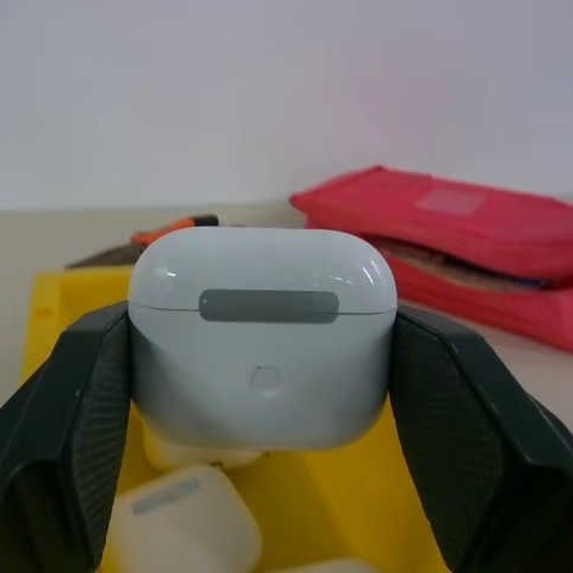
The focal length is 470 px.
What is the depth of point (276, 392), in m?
0.087
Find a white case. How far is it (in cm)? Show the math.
Location: (263, 336)
Endpoints: (131, 346), (392, 331)
Apparent span = sqrt((392 - 131)**2 + (346 - 331)**2) = 261 px
Actual span ~ 4.9 cm
Depth = focal length * actual span / apparent span = 470 * 4.9 / 261 = 8.8 cm
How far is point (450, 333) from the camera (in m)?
0.076
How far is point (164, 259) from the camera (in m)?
0.088
